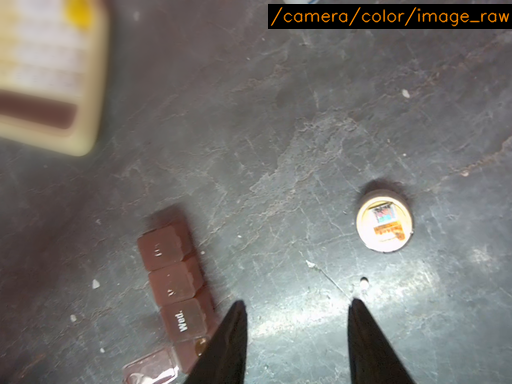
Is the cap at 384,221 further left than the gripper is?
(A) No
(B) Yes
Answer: (A)
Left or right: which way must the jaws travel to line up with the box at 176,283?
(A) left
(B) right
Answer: (A)
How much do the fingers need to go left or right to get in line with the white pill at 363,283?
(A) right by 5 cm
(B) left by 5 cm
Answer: (A)
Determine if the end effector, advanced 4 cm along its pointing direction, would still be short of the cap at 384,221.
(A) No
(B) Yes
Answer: (B)
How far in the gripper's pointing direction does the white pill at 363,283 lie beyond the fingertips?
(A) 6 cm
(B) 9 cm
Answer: (B)
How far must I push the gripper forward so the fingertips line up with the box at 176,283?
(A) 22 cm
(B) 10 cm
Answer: (B)
